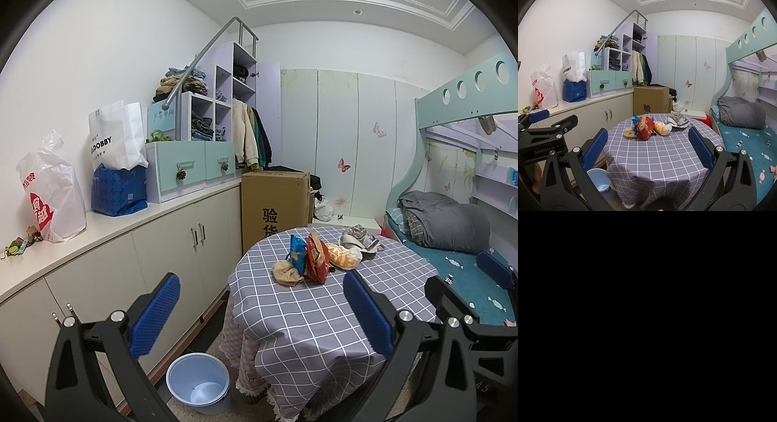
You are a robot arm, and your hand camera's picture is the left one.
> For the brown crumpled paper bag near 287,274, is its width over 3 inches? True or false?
False.
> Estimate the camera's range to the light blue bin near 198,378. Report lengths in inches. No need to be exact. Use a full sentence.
In this image, the depth of the light blue bin near 198,378 is roughly 27 inches.
